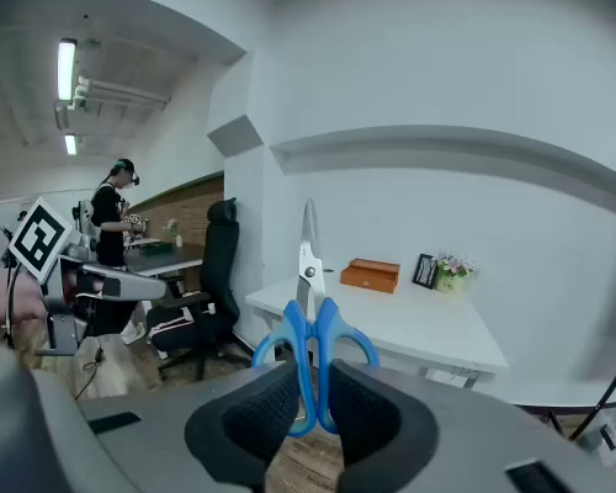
Tell me the depth offset from the small plant at [445, 269] to the spot at [292, 158]. I need it in centimetres. Roughly is fine. Answer: 52
Tell me the depth offset from the spot at [178, 324] to the spot at [176, 281]. I need it in centimetres. Roughly is fine. Answer: 30
Tell me the depth offset from the spot at [428, 360] to the spot at [320, 158]. I need it in centimetres. Roughly is fine. Answer: 76
Tell me the depth offset from the spot at [350, 376] to the spot at [154, 191]. I need it in centimetres. Roughly is fine. Answer: 228
In three-dimensional space, how far apart are the small plant at [445, 269] and the spot at [320, 158] in centimetres? Roughly is fine. Answer: 94
